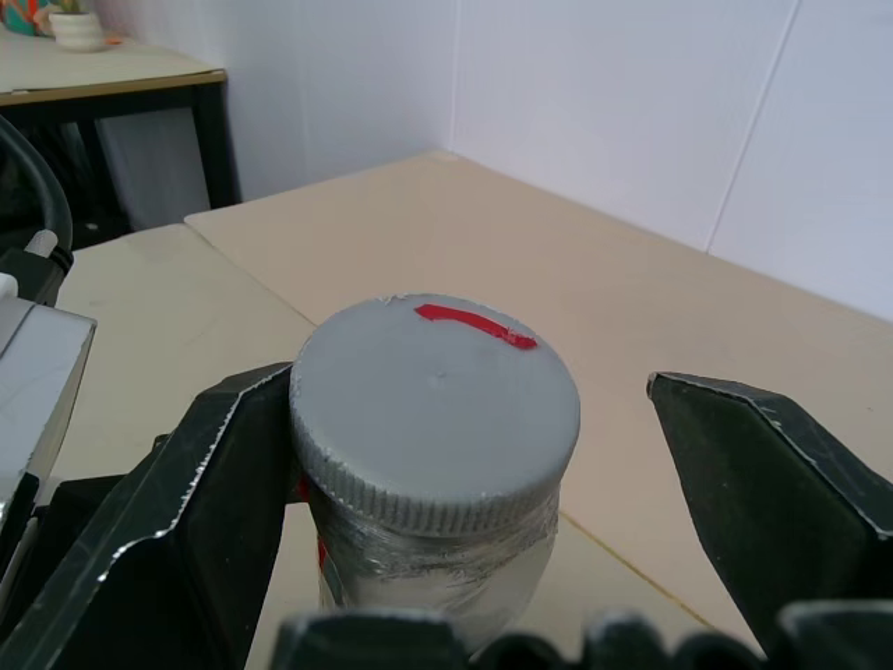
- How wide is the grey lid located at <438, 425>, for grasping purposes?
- About 42 millimetres across.
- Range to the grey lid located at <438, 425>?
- Depth: 75 millimetres.
